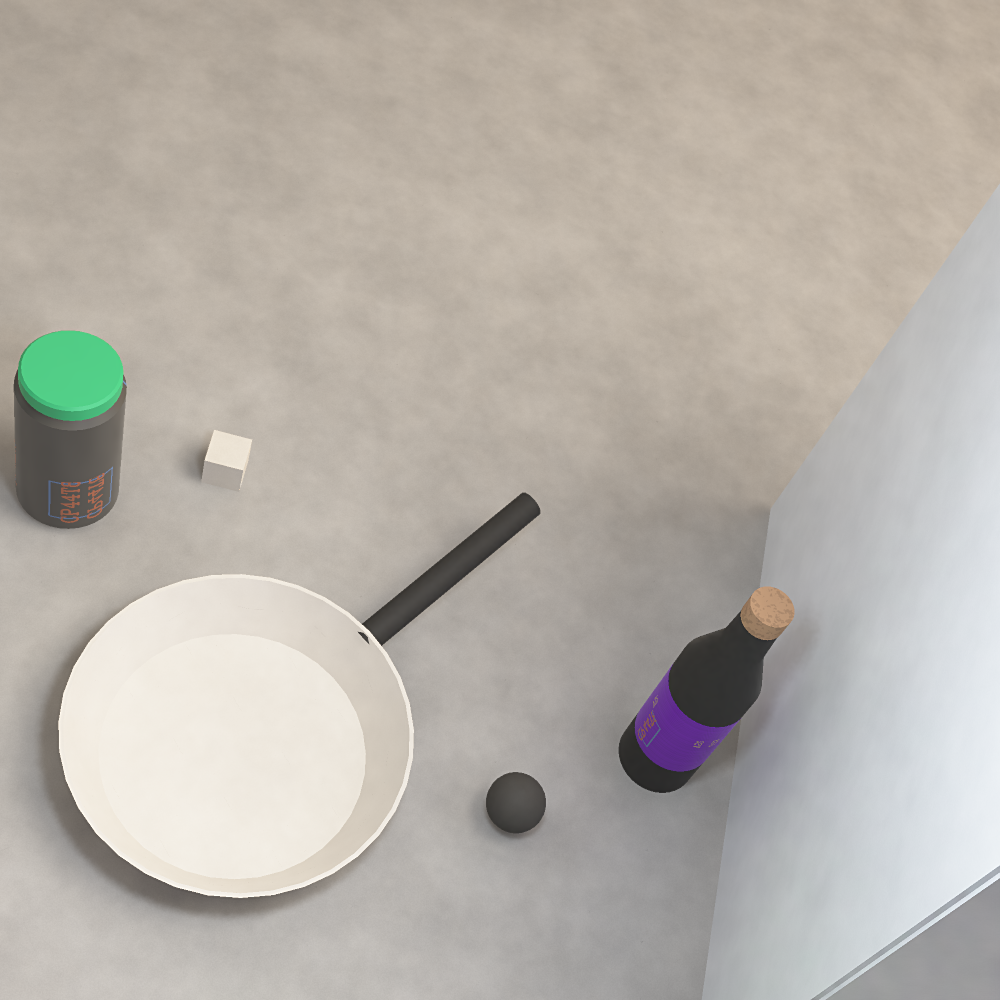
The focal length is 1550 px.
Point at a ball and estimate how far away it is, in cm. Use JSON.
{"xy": [515, 802], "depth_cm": 108.2}
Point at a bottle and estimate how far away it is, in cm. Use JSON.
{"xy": [703, 695], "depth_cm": 104.5}
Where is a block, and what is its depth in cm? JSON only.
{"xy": [226, 460], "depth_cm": 119.2}
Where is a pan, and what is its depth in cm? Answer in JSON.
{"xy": [249, 725], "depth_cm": 110.5}
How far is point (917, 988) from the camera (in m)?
0.829
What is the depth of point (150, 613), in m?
1.101
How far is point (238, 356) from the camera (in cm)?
128.8
